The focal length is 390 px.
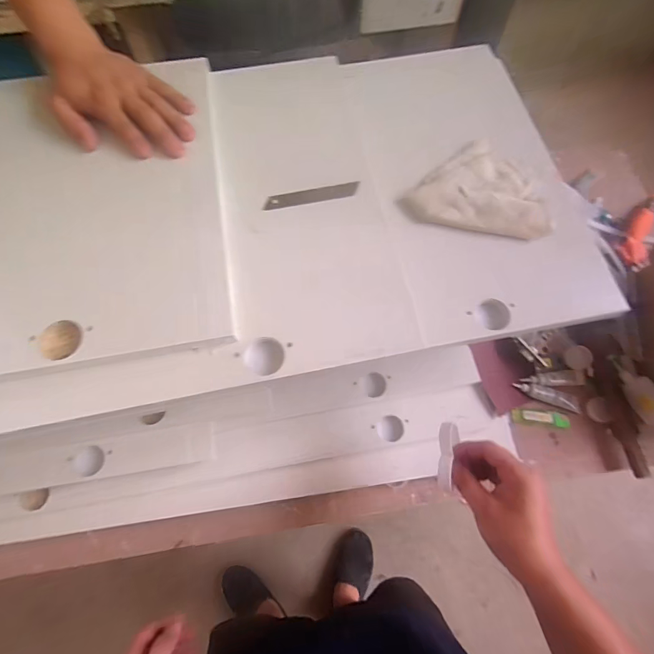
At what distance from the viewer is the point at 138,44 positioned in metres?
1.304

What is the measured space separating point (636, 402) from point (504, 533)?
0.386 m

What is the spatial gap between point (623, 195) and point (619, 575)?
47.51 inches

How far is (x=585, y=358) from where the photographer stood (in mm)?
605

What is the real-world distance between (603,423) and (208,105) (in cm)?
69.4

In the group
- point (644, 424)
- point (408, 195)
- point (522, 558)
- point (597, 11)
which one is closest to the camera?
point (522, 558)

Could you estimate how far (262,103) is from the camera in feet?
1.687

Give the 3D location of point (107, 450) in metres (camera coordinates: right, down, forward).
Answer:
(-0.271, 0.153, 0.480)

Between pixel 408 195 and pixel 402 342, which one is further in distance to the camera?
pixel 408 195

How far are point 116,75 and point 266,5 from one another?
1559 millimetres

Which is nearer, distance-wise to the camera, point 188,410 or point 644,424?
point 188,410

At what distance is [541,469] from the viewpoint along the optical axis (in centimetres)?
56.6

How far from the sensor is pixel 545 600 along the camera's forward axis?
1.126ft

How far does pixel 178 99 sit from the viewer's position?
1.416 ft

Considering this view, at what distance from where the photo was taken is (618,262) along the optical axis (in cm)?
64.8

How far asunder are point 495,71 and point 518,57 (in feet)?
5.206

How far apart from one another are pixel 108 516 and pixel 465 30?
2037 millimetres

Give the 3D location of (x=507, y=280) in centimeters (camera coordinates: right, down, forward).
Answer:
(19.7, -5.1, 42.4)

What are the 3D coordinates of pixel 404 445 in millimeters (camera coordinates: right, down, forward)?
(104, 159, 521)

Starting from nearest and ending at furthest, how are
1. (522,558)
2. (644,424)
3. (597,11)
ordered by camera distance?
(522,558), (644,424), (597,11)

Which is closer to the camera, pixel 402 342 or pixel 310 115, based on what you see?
pixel 402 342

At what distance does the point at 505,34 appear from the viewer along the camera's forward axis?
1.528 m

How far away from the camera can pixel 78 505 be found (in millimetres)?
503
